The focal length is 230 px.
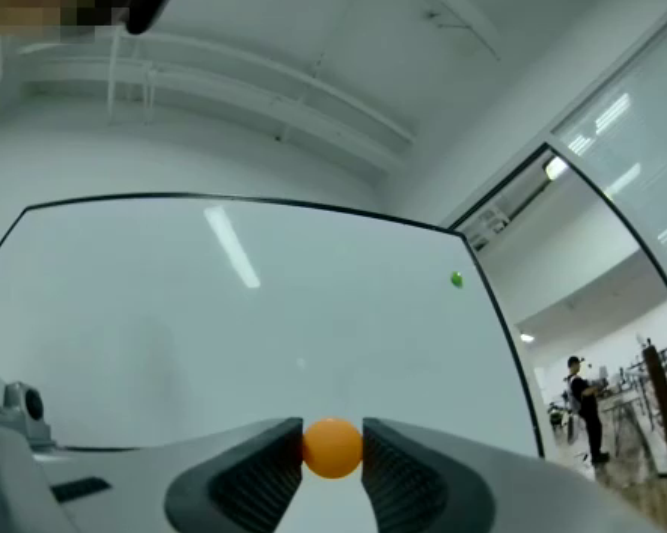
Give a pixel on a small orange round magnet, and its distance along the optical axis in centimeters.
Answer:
(335, 449), 8.1 centimeters

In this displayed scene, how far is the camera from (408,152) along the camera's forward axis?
1.903 meters

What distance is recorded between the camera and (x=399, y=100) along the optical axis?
1.800 metres

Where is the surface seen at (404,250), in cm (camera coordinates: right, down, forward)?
(14.4, -3.4, 45.6)

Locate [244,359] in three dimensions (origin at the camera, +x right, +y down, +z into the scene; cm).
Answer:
(-11.0, 11.1, 25.3)

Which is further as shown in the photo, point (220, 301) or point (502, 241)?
point (502, 241)

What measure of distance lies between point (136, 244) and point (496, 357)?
0.666 m

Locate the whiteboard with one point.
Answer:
[228,322]

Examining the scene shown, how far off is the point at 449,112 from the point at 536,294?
210.4cm

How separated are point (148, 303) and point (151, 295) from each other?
0.012m

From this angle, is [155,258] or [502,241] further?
[502,241]

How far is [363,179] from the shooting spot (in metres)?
2.217

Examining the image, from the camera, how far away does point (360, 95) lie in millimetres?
1783

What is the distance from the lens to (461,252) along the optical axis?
0.513m

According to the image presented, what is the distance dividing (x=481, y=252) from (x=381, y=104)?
2242 mm

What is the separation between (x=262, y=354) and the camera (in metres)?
0.262

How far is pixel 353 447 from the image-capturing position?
82 mm

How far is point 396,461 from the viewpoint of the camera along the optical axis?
5.8 cm

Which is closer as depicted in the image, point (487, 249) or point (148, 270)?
point (148, 270)
